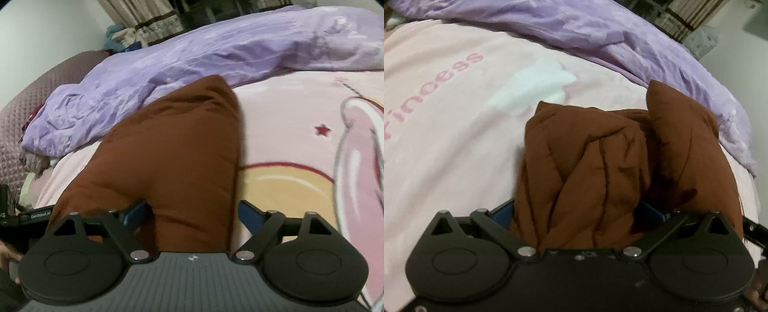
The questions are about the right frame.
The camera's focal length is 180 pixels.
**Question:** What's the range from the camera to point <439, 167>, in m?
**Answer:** approx. 0.125 m

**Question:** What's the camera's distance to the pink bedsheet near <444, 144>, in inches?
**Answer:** approx. 5.4 in

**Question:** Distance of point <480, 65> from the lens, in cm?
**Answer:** approx. 19.9 cm

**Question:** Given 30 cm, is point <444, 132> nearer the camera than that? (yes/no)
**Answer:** yes

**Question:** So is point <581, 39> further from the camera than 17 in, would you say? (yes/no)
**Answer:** no

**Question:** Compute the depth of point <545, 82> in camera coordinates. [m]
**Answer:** approx. 0.235 m

